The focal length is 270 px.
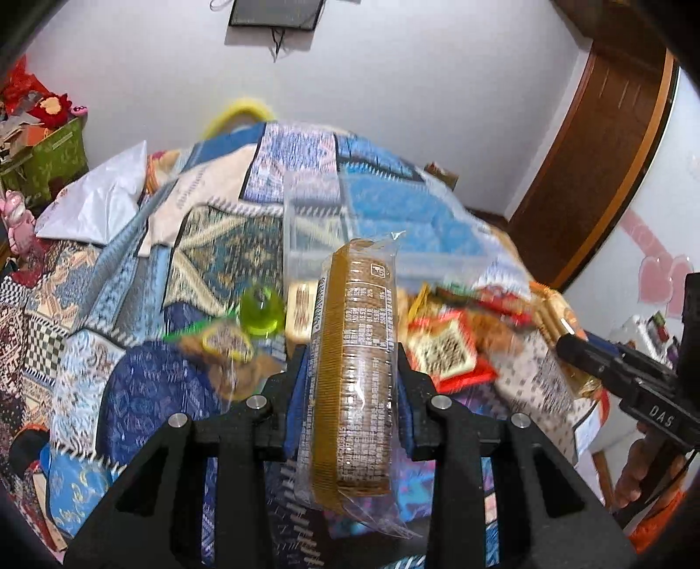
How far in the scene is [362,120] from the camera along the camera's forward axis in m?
1.266

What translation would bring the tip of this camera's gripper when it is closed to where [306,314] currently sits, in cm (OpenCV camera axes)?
(-3.8, -0.7, 10.1)

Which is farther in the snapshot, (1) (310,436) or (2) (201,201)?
(2) (201,201)

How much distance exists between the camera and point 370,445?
82 millimetres

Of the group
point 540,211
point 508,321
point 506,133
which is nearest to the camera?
point 508,321

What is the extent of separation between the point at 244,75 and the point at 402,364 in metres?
1.404

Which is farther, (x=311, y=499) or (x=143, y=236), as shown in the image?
(x=143, y=236)

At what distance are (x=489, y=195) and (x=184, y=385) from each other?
2.252 metres

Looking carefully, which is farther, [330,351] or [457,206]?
[457,206]

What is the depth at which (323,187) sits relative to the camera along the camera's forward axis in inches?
17.50

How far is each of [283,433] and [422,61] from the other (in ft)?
5.264

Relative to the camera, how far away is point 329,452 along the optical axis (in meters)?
0.081

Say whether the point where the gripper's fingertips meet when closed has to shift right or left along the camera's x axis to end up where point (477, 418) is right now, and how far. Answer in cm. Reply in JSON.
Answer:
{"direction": "right", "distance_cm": 3.9}

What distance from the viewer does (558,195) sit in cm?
150.8

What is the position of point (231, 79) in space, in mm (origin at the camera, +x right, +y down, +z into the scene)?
(-566, -964, 914)

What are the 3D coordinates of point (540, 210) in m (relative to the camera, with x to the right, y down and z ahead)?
(1.514, -0.573, 1.700)

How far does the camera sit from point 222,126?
1.066 metres

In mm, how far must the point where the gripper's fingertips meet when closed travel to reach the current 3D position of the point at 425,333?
145

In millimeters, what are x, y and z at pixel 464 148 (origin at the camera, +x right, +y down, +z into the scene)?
(758, -890, 1514)

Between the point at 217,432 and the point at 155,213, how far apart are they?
0.408 meters

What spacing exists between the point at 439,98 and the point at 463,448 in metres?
1.672

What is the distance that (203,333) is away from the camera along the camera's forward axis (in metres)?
0.190

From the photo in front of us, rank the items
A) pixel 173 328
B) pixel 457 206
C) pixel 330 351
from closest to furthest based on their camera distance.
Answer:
pixel 330 351, pixel 173 328, pixel 457 206

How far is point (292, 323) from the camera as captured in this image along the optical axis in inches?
8.76

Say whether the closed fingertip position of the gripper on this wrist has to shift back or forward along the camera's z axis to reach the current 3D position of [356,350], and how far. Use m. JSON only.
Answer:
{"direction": "back", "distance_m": 0.034}

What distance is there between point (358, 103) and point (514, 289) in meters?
1.267

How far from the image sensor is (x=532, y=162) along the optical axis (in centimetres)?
167.9
